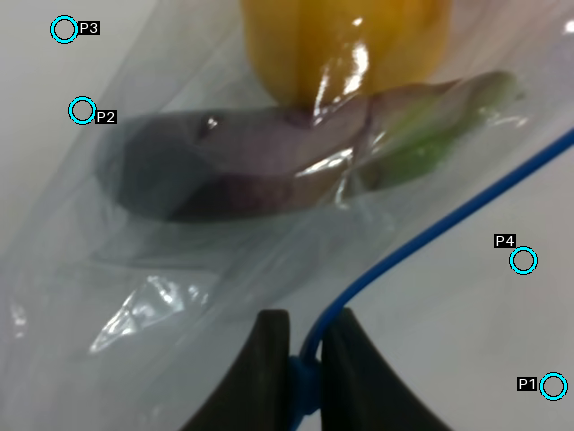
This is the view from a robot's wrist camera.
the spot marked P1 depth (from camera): 16.1 centimeters.
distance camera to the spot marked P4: 16.8 centimeters.
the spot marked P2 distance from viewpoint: 23.5 centimeters.
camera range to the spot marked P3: 24.7 centimeters.
